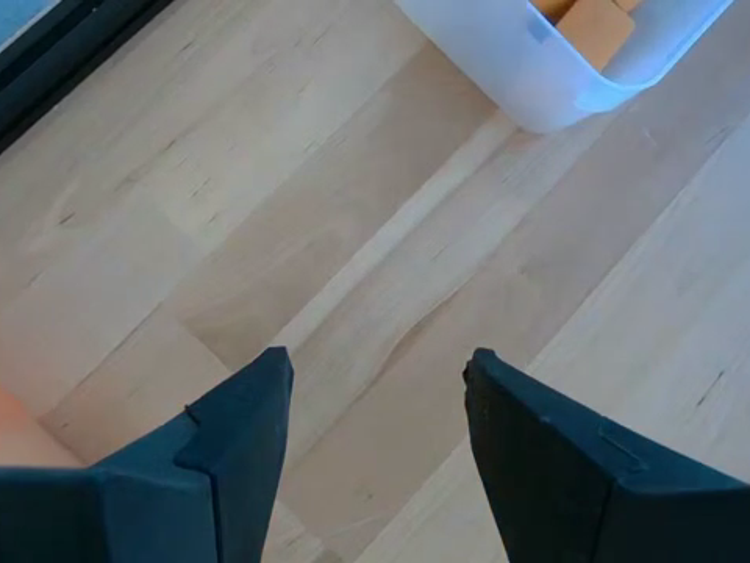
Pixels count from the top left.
In the wrist camera view, aligning the jaws with the wood block at (596,25) takes a move of 119 millimetres to the right and 92 millimetres up.
The scene depth at the wood block at (596,25) is 245 millimetres.
